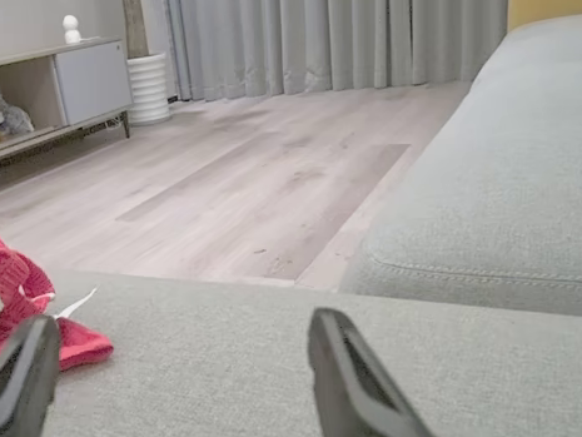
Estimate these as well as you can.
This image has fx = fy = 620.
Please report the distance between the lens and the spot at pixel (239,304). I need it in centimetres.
around 45.0 centimetres
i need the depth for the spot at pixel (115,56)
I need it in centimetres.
around 300.8 centimetres
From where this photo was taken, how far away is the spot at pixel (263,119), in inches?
around 125.0 inches
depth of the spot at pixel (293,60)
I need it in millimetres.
around 3828 millimetres
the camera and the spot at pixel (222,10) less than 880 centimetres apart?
yes
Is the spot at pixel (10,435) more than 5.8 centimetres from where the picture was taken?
yes
